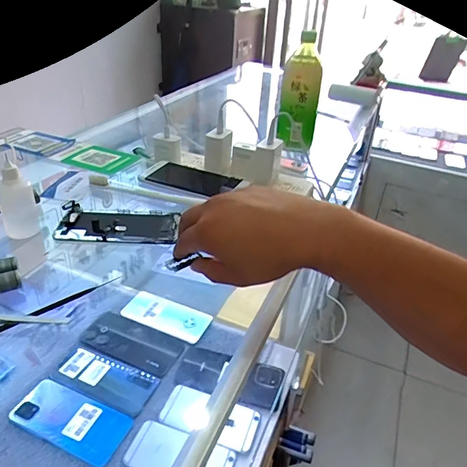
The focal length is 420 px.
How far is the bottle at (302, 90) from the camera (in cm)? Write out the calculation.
Edge pixels: (308, 30), (292, 149)
Physical size ≈ 22.4 cm
Apparent size = sqrt((308 - 292)^2 + (149 - 30)^2) = 120 px
Distance = focal length * physical size / apparent size = 420 * 22.4 / 120 = 78.4 cm
